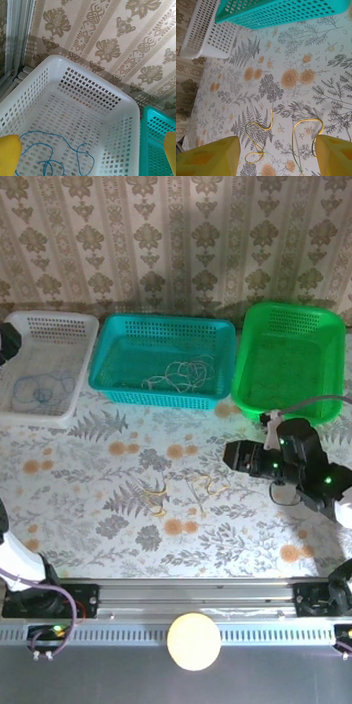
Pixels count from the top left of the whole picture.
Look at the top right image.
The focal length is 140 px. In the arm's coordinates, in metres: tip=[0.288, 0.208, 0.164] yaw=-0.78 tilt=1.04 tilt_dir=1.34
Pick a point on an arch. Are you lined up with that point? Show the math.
Arch: pixel (292, 140)
Where the gripper would land if it went straight down: (349, 143)
Error right in the image ≈ -0.086 m
Error up in the image ≈ 0.007 m
Image right, in the arm's axes = (cos(yaw), sin(yaw)) = (cos(-0.78), sin(-0.78)) = (0.711, -0.703)
Image up, in the arm's axes = (-sin(yaw), cos(yaw)) = (0.703, 0.711)
Move = error right × image right + error up × image up = -0.086 × (0.711, -0.703) + 0.007 × (0.703, 0.711) = (-0.056, 0.065) m
Target = tip + move = (0.288, 0.208) + (-0.056, 0.065) = (0.232, 0.273) m
Length of the move = √((-0.056)² + 0.065²) = 0.086 m
Lined up (within 0.02 m)? 0.086 ≥ 0.02, so no
